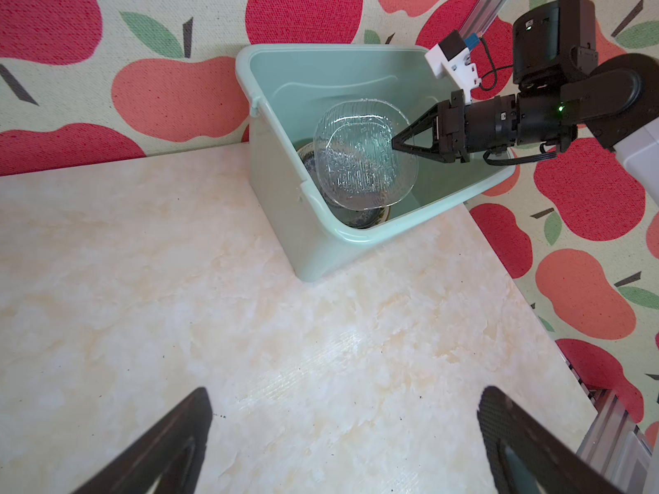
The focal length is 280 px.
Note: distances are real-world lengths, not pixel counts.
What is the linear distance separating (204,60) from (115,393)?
1.281 ft

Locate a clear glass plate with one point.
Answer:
[359, 158]

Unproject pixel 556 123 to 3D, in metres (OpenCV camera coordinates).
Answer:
(0.245, -0.125, 0.280)

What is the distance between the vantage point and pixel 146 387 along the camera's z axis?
12.68 inches

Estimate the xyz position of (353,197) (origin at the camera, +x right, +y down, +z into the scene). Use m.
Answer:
(0.035, -0.067, 0.392)

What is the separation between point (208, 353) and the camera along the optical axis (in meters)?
0.353

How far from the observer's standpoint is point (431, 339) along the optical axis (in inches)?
18.02

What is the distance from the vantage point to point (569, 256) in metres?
0.533

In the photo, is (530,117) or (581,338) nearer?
(530,117)

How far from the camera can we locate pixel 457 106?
310 mm

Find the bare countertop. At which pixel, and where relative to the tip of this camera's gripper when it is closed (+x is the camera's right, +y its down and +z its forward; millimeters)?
[171, 278], offset (-210, -12, 279)

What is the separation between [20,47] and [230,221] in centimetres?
25.5

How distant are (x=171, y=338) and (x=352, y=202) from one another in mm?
279

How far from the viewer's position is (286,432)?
13.56 inches

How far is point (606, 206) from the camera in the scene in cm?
46.1

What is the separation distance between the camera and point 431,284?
1.651ft

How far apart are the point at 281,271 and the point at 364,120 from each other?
24.4cm

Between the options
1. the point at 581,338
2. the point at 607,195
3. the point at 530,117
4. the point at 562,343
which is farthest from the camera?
the point at 562,343

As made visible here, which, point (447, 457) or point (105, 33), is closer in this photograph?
point (105, 33)
